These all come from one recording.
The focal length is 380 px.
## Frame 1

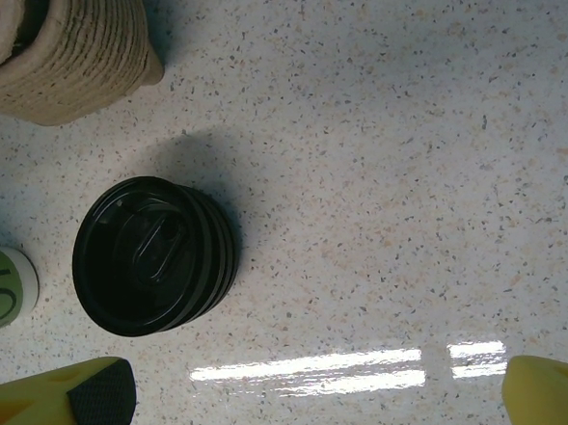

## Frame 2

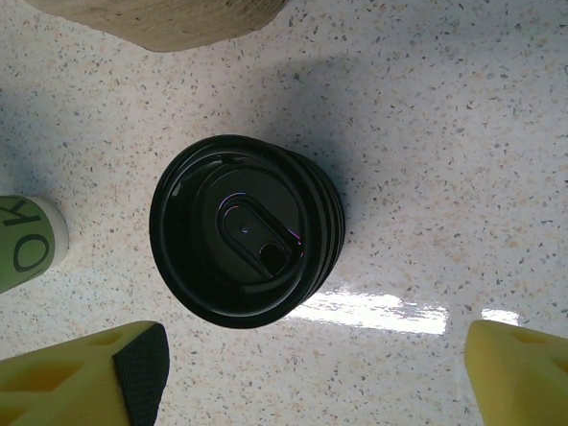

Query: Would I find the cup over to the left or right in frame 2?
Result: Left
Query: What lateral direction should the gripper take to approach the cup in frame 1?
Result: Left
